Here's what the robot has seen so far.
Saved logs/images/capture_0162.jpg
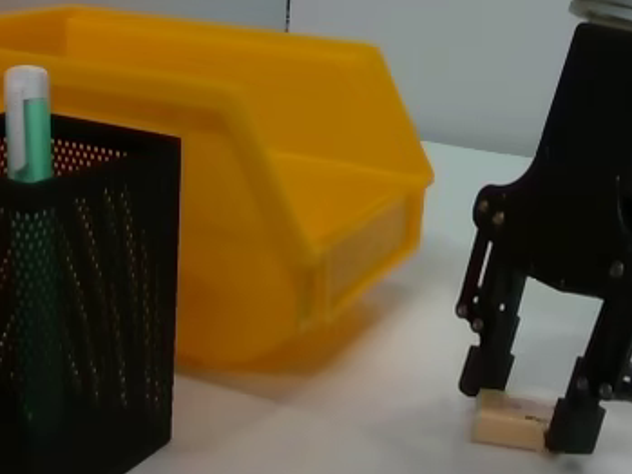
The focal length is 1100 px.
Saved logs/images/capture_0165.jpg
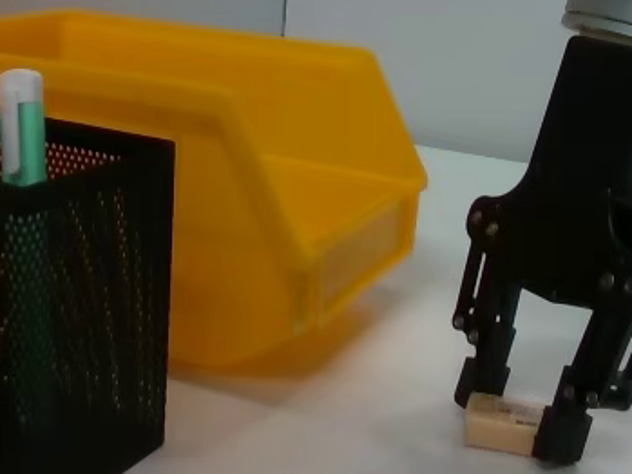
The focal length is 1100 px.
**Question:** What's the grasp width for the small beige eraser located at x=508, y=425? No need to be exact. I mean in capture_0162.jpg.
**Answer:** 2 cm

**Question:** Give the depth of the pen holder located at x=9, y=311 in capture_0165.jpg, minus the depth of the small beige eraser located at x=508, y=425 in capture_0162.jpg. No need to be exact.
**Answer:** -8 cm

